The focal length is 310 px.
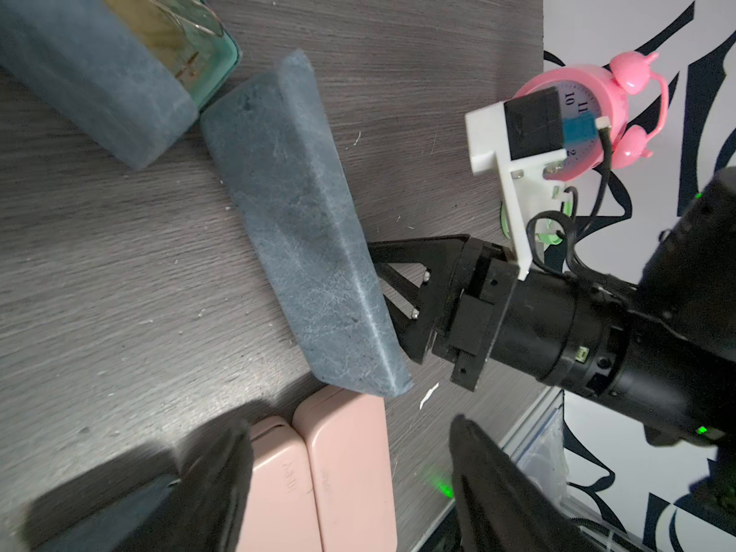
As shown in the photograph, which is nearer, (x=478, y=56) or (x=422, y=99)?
(x=422, y=99)

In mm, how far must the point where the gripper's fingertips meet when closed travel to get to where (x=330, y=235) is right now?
80

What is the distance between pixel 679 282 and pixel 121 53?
20.7cm

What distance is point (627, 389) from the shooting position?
15.4cm

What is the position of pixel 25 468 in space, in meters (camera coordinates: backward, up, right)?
(-0.130, -0.082, -0.156)

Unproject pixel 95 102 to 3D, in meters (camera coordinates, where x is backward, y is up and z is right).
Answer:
(-0.085, 0.049, -0.082)

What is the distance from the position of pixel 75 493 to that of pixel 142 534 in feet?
0.468

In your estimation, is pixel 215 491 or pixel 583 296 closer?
pixel 215 491

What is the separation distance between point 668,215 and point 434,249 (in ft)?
1.406

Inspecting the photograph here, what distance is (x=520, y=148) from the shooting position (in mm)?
165

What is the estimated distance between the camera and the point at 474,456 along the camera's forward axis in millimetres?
79

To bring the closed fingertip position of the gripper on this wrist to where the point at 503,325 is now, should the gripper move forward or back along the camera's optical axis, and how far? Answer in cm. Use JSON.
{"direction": "forward", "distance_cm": 6.9}

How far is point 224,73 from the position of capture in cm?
15.3

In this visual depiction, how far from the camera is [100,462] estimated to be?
148mm

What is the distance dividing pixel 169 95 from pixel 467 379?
0.162 m

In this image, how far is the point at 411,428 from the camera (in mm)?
323

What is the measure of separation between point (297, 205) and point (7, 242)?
122 mm

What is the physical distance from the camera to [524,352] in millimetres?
166

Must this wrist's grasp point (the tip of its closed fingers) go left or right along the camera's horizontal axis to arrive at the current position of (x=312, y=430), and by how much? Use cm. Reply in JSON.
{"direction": "left", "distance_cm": 2.9}

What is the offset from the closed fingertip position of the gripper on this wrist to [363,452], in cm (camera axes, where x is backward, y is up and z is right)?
(-13.8, -7.5, 0.3)

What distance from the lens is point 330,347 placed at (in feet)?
0.596

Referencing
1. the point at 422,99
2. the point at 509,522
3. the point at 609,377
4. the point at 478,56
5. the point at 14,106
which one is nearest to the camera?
the point at 509,522

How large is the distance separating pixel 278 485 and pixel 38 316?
0.492 feet

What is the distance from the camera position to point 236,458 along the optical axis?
0.086 metres

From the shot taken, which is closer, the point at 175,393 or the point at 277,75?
the point at 277,75

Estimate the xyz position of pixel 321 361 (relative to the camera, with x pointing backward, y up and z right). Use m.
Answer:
(-0.194, -0.050, -0.030)

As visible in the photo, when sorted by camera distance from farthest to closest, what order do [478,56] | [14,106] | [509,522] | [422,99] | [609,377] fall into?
[478,56]
[422,99]
[609,377]
[14,106]
[509,522]
